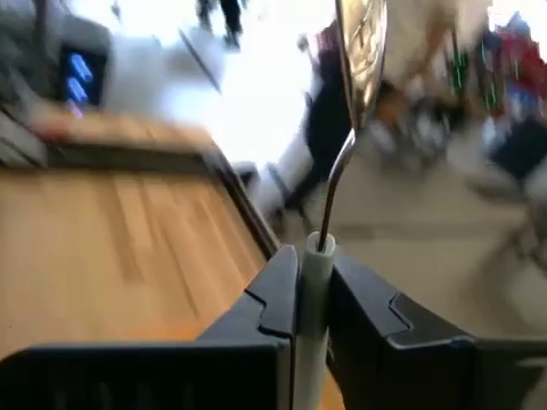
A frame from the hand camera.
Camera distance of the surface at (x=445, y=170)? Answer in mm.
3964 millimeters
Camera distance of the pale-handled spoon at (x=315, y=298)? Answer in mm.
88 millimeters
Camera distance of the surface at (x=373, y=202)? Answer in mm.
2853 millimeters
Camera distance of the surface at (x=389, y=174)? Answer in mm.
3395 millimeters
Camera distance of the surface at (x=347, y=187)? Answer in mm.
2883 millimeters
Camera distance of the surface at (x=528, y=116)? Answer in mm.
3277 millimeters
